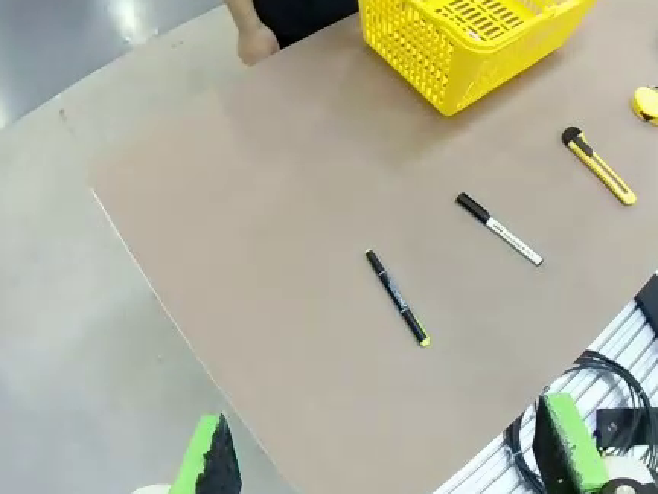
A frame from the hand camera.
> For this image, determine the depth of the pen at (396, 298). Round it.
64cm
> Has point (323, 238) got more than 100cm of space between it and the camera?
No
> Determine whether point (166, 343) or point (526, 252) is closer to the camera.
Point (526, 252)
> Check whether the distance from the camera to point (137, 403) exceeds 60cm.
Yes
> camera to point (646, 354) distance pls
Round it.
77cm
